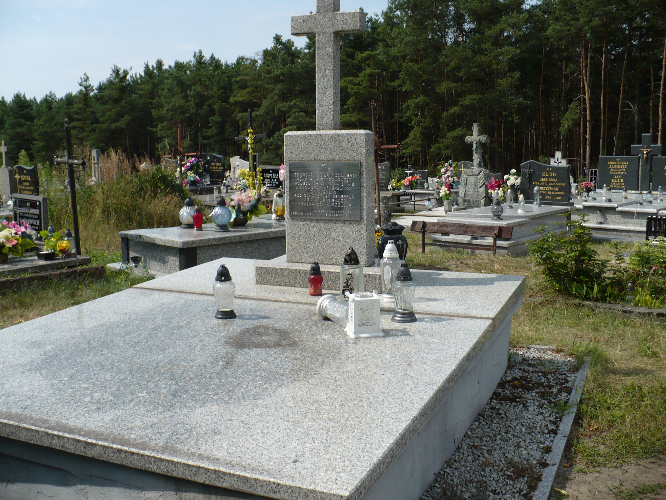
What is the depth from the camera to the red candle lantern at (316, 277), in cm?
426.7
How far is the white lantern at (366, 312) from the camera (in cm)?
316.3
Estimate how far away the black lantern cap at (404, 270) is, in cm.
336.0
